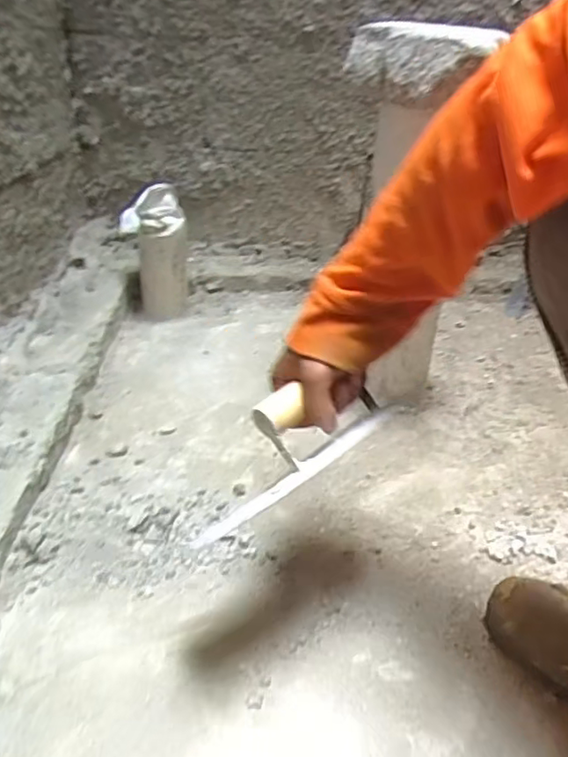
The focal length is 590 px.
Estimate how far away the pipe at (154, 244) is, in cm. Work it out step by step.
Edge pixels: (142, 192), (180, 316)
Actual size: about 25.0 cm
Size in pixels = sqrt((180 - 142)^2 + (316 - 192)^2) = 130 px
Distance = focal length * actual size / size in pixels = 590 * 25.0 / 130 = 113.5 cm
